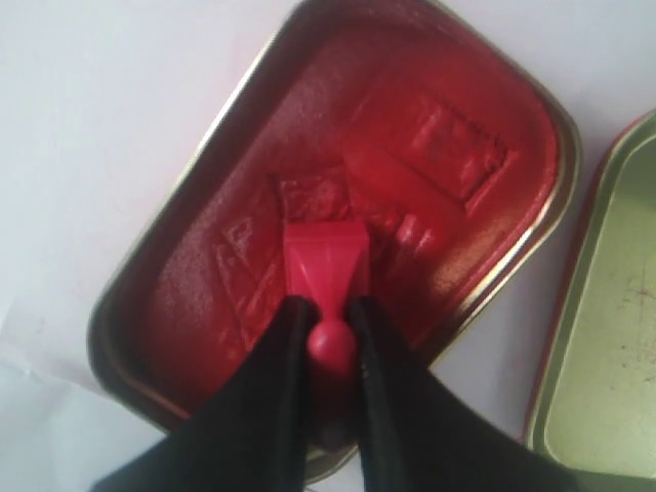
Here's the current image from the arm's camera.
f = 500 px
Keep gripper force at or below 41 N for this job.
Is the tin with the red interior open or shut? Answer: Open
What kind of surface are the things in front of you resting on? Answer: A plain, whitish surface
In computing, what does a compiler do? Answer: Translates source code into lower-level code, such as machine code
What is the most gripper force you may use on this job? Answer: You set the limit at 41 N.
how much behind the surface at (169, 441) is the surface at (486, 346) Answer: Approximately 8 cm
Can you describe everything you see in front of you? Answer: A shallow metal tin with rounded corners and a red, marked interior sits on a pale surface. A small red object is at my dark gripper fingers, over the tin. Part of a shallow, greenish-gold metal piece with a red edge shows at the right.
